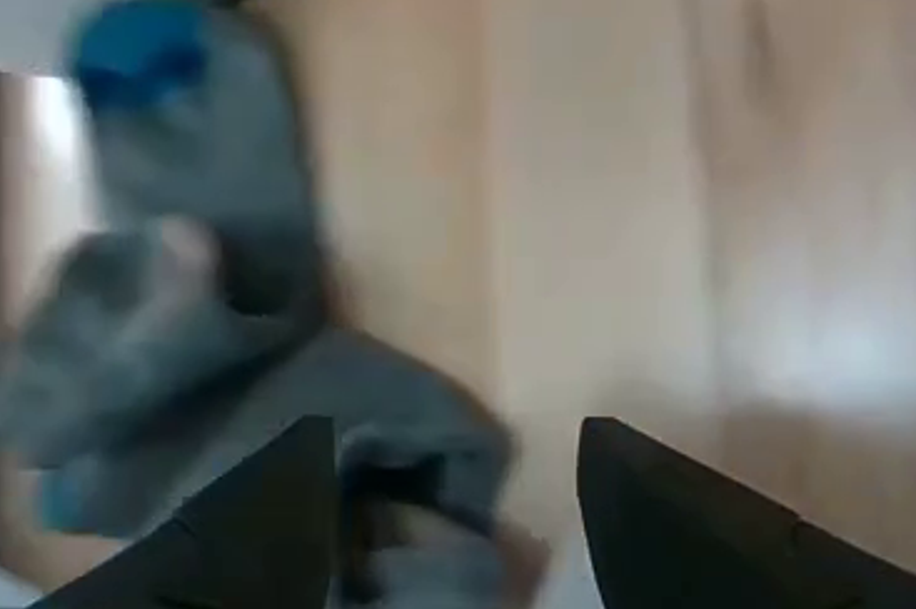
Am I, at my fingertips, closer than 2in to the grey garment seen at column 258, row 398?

No

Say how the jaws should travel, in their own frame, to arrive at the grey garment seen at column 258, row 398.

1.6in to the left, 0.9in down and 2.6in forward

